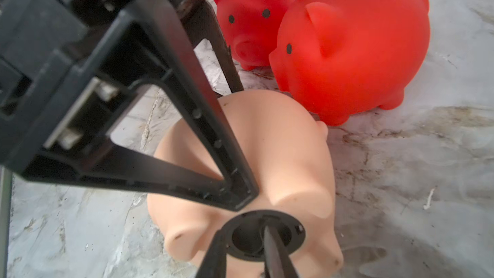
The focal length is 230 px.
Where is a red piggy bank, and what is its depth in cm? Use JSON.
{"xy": [348, 56], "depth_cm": 14.9}
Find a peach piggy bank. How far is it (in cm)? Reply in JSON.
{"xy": [280, 136], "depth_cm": 11.2}
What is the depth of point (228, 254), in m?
0.114
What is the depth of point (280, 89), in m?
0.199
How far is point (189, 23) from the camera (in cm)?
15.7
